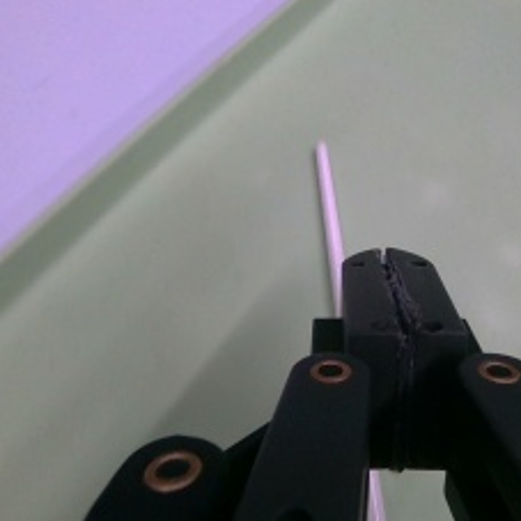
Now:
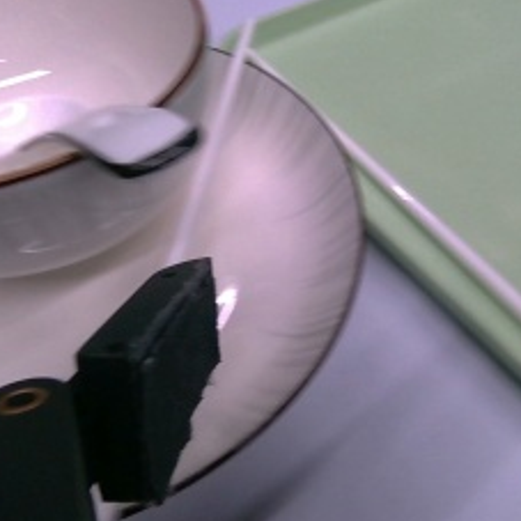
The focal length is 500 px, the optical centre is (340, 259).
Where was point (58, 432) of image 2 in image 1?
on the gripper
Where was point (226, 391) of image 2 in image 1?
out of view
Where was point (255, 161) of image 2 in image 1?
out of view
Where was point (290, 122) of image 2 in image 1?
out of view
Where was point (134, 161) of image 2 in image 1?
moved
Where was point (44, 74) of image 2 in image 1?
out of view
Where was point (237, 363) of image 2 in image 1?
out of view
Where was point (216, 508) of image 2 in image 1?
out of view
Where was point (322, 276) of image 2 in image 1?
out of view
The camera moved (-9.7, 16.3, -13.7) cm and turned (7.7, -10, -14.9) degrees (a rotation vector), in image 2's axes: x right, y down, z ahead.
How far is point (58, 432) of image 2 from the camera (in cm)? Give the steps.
Same point in image 1: it moves with the camera, so can't triangulate
Depth ~ 5.7 cm
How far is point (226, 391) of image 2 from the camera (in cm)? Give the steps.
Same point in image 1: out of view, so can't triangulate
Depth ~ 14.4 cm
